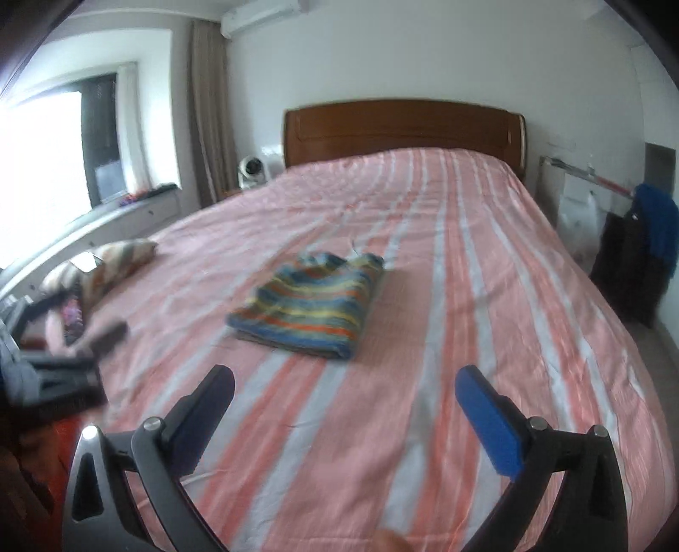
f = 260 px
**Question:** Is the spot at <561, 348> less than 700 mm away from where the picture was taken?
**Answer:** Yes.

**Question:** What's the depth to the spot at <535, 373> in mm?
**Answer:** 268

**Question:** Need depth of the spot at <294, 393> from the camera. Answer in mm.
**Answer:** 274

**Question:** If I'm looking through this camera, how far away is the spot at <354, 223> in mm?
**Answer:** 764

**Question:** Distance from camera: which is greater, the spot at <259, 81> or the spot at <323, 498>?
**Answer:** spot at <259, 81>

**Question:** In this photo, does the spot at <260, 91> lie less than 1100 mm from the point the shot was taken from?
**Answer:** No.

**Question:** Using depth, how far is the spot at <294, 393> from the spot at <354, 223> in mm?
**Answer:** 588

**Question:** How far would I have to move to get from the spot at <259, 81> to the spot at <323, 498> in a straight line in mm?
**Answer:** 2836

